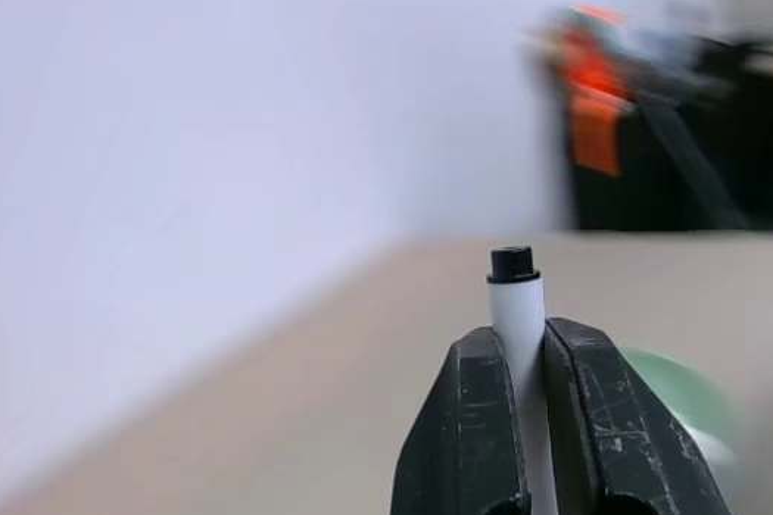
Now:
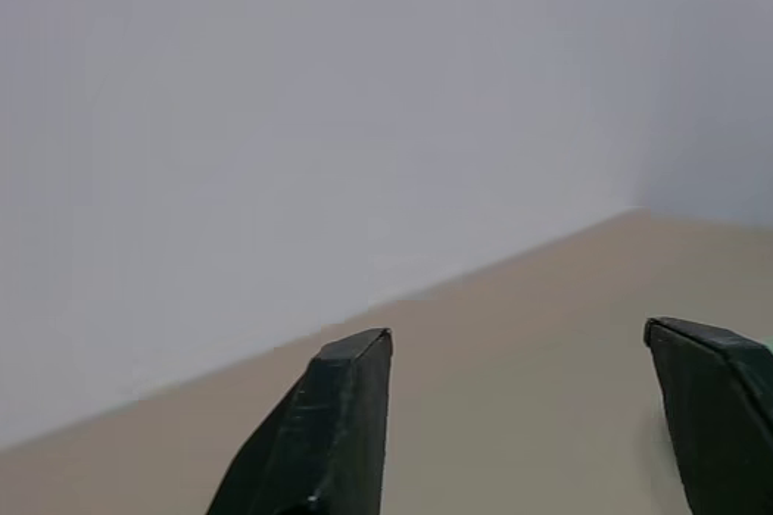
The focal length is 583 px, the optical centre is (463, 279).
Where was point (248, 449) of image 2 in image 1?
on the gripper
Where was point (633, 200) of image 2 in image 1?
[406, 218]
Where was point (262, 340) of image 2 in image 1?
[11, 450]
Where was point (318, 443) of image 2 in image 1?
on the gripper
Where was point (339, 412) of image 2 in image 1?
on the gripper
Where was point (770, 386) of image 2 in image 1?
on the gripper
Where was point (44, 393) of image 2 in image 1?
out of view
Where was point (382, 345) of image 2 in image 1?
on the gripper
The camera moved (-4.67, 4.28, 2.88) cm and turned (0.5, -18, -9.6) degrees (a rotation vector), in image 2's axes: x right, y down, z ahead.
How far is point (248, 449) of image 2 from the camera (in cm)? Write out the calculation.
Match in image 1: it moves with the camera, so can't triangulate
Depth by eye ≈ 6.6 cm
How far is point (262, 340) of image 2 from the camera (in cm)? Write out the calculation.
Match in image 1: (11, 450)
Lens distortion: too large to triangulate
Depth by eye ≈ 59.9 cm
